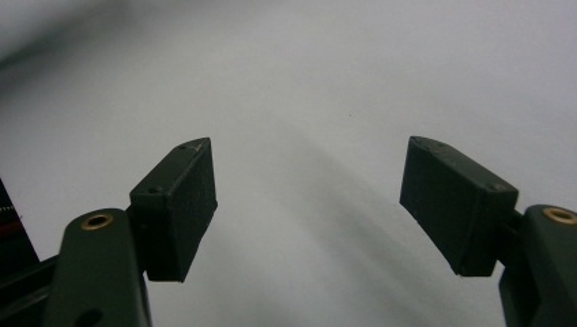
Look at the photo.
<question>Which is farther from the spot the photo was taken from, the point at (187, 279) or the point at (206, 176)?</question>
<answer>point at (187, 279)</answer>
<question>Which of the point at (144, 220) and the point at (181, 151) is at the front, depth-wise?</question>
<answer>point at (144, 220)</answer>
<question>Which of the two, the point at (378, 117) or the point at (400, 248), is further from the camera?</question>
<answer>point at (378, 117)</answer>
